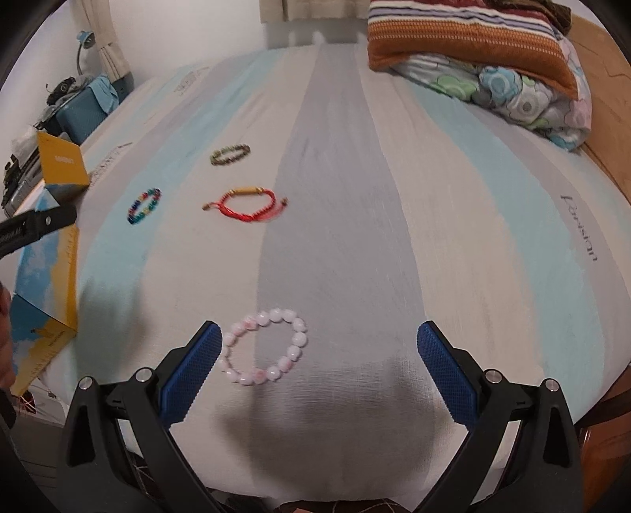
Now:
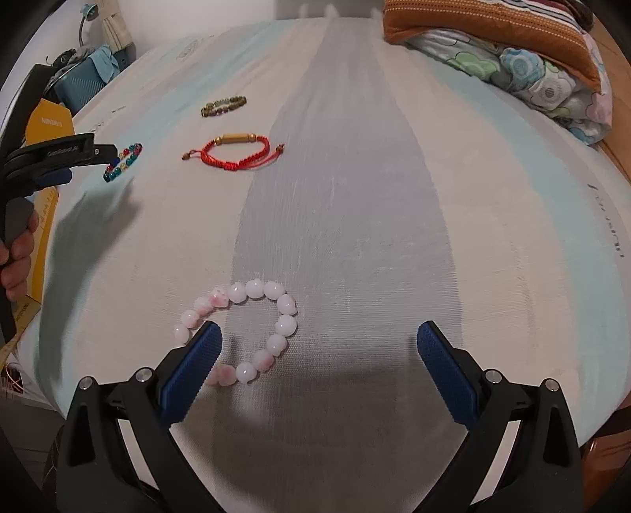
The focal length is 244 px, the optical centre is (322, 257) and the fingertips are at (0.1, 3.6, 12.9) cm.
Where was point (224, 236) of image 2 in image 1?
[249, 276]
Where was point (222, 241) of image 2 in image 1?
[247, 280]
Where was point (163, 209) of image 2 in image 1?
[193, 254]
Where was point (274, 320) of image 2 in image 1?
[291, 336]
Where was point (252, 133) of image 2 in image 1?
[260, 187]
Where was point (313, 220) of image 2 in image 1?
[315, 261]
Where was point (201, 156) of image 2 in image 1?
[219, 208]
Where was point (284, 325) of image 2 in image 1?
[298, 339]
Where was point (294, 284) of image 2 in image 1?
[303, 310]
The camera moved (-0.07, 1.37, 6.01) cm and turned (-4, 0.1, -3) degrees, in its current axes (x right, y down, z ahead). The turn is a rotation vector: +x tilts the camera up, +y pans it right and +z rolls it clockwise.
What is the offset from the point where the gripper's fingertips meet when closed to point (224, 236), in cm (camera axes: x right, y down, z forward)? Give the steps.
In image 1: (249, 276)
Lens distortion: too large to triangulate
Estimated depth: about 16.0 cm
Right of the camera: about -6.8 cm
Down from the camera: about -1.5 cm
Offset = (right, down, depth) - fingertips = (-6.8, -1.5, 16.0) - (0.1, 3.6, 12.9) = (-6.9, -5.1, 3.1) cm
Between the fingers? no
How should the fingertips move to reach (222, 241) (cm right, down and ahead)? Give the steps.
In image 1: (247, 280)
Lens distortion: too large to triangulate
Estimated depth: about 15.8 cm
Right of the camera: about -6.9 cm
Down from the camera: about -1.1 cm
Offset = (right, down, depth) - fingertips = (-6.9, -1.1, 15.8) - (0.1, 3.6, 12.9) = (-7.0, -4.7, 2.9) cm
Between the fingers? no
